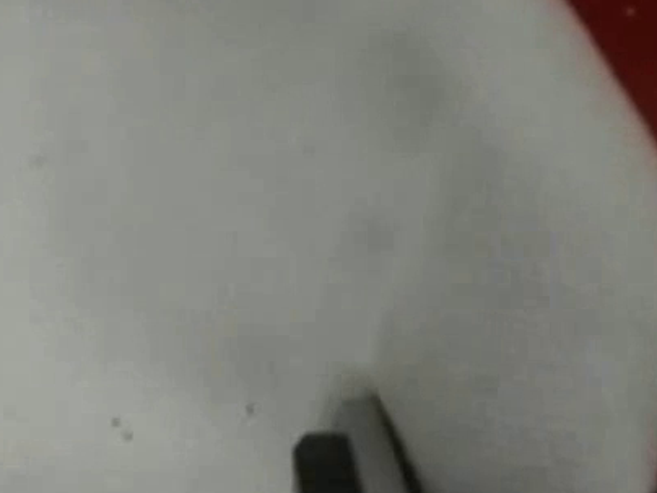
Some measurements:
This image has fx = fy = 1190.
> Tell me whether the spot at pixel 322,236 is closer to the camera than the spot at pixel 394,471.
No
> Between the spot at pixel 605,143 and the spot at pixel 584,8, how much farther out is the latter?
Roughly 27 mm.
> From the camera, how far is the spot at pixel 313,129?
It's 162 mm away.
